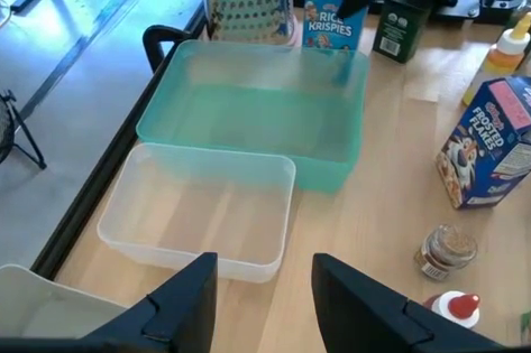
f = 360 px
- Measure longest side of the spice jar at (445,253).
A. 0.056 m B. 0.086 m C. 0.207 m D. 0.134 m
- A. 0.056 m
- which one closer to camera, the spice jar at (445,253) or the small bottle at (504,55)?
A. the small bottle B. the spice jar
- B. the spice jar
